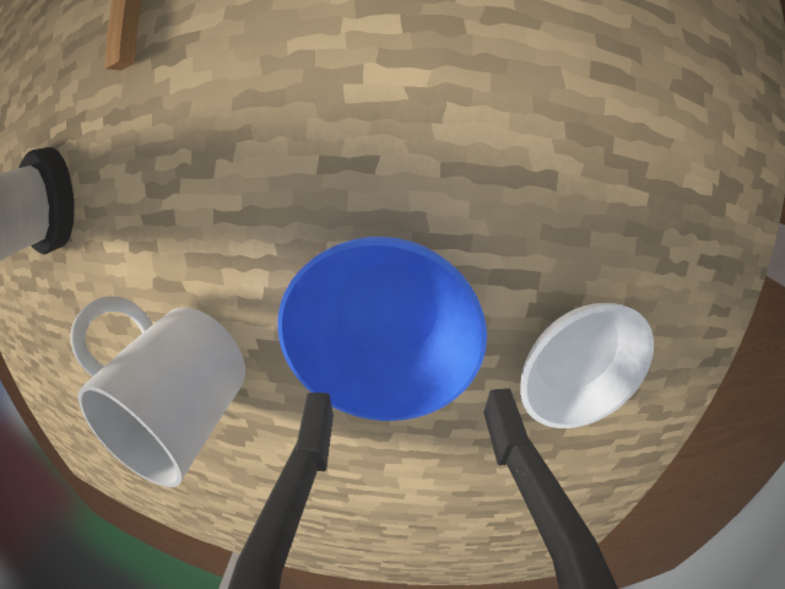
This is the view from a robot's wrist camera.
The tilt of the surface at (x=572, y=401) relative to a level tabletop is 54 degrees.
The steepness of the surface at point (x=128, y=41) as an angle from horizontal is 90 degrees.
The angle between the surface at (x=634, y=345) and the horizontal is 58 degrees.
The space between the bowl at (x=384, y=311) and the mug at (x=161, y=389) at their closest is 2 in.
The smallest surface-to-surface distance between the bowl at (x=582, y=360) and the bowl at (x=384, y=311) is 1 in.
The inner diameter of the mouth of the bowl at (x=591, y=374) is 3 in.
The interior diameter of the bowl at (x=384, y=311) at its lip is 4 in.
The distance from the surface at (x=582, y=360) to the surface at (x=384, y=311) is 5 in.
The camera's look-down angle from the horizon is 65 degrees.
